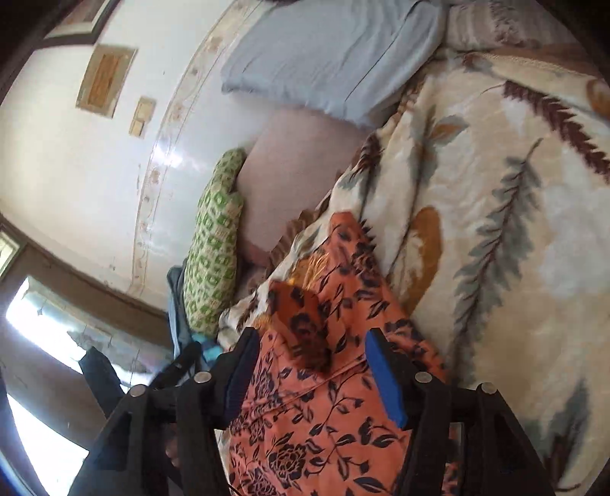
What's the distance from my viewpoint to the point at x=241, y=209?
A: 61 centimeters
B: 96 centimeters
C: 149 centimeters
A
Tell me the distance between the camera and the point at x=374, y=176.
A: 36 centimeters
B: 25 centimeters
A
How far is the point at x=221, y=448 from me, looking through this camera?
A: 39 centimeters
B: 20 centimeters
A
